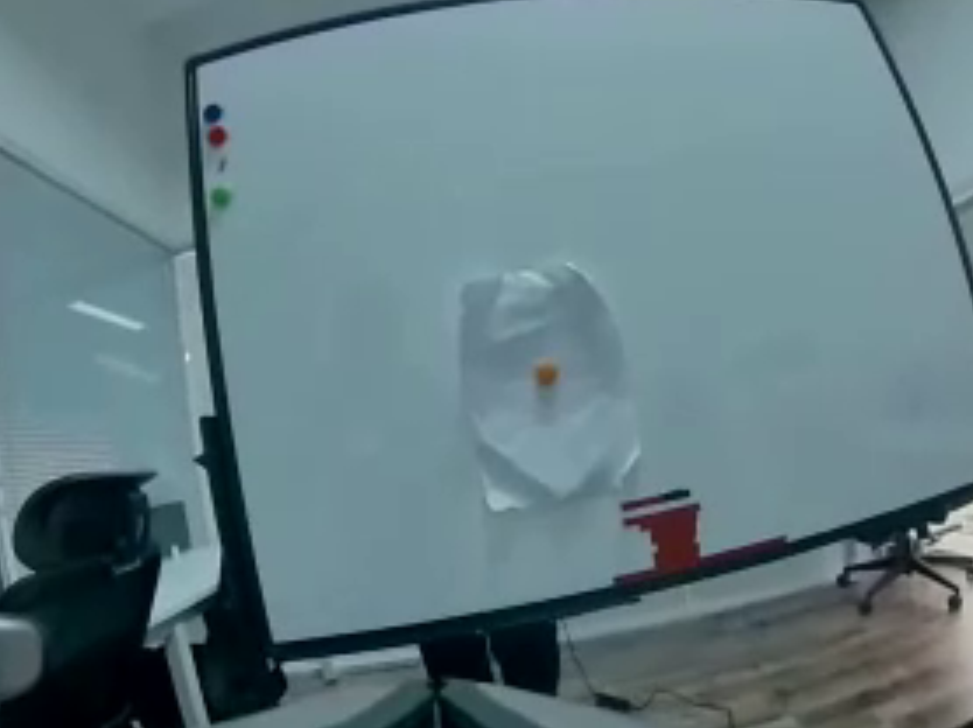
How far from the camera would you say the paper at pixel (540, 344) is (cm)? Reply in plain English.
From the lens, the paper at pixel (540, 344) is about 65.3 cm away.
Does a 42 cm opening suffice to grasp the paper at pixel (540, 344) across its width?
Yes
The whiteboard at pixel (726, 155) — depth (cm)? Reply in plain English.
The camera sees the whiteboard at pixel (726, 155) at a depth of 65.6 cm.
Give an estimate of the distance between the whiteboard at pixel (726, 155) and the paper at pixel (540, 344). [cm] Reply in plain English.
The distance separating the whiteboard at pixel (726, 155) and the paper at pixel (540, 344) is roughly 40.3 cm.
